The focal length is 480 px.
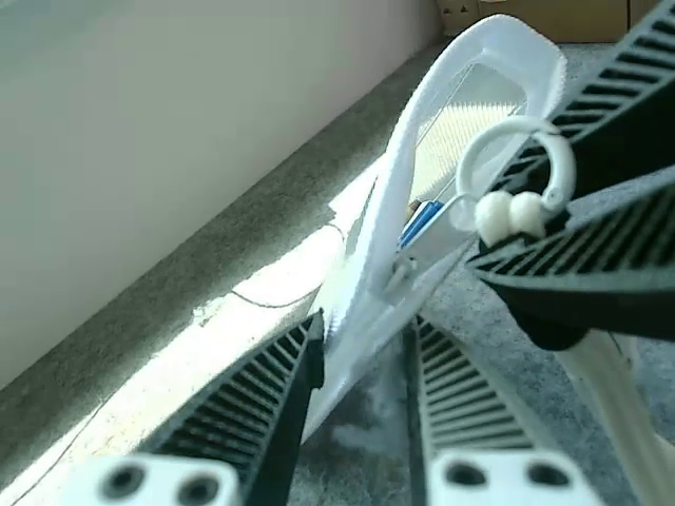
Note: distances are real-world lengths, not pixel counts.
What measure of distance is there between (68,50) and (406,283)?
0.369 meters

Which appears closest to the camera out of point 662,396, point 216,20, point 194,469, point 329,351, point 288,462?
point 194,469

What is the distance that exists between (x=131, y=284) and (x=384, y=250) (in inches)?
15.71

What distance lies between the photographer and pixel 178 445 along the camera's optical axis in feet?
0.287

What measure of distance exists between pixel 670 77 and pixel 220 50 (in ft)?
1.419

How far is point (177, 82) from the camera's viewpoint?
17.12 inches

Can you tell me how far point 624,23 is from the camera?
406 millimetres

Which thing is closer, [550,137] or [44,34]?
[550,137]

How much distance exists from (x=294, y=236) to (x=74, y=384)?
21.8 centimetres

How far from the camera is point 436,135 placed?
439mm

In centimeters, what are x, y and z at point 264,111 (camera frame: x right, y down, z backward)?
(-7.6, -14.7, -49.6)

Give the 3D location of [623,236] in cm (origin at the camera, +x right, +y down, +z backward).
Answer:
(4.3, -0.2, -7.3)

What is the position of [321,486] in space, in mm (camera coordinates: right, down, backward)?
(-8, 121, -247)

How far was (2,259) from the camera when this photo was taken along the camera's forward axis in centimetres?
39.8

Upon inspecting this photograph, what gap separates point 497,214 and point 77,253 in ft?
1.418

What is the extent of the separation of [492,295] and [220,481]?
0.787 feet

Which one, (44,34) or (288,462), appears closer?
(288,462)

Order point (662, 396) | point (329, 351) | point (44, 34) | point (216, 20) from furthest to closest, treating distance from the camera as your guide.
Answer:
point (216, 20) > point (44, 34) > point (662, 396) > point (329, 351)

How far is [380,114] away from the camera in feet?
1.689

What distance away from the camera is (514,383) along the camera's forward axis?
0.803 feet

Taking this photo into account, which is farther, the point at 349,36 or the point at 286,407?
the point at 349,36

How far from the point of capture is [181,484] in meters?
0.075

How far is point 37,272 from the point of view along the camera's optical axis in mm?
418
